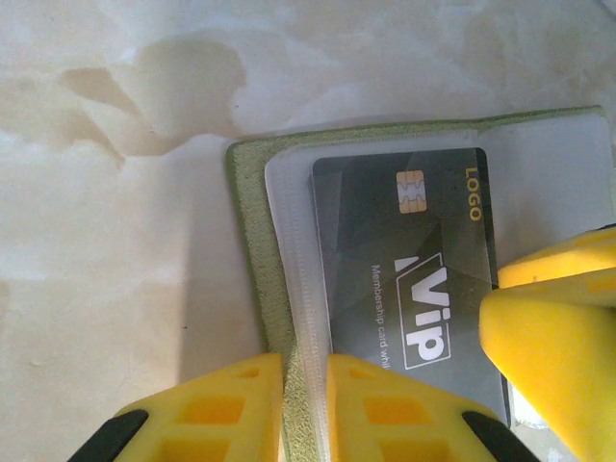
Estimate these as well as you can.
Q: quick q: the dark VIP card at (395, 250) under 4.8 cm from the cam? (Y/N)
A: N
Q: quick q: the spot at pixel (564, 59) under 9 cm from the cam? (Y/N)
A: N
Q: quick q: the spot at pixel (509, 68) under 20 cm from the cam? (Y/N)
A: Y
